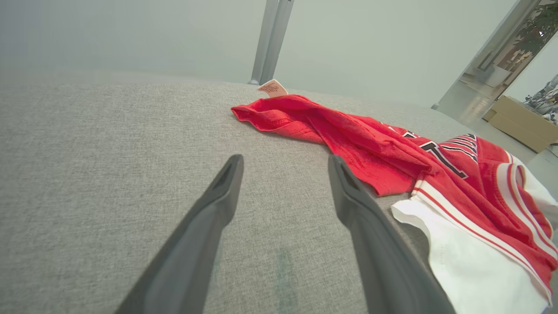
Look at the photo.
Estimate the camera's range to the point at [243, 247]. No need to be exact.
139 millimetres

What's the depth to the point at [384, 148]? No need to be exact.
217 millimetres

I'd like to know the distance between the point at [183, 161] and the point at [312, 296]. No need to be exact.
138 millimetres

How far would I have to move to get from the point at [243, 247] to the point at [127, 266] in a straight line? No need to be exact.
65 millimetres

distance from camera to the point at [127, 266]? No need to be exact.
113 millimetres

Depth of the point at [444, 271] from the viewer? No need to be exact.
165 millimetres

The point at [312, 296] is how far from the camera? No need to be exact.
129 millimetres

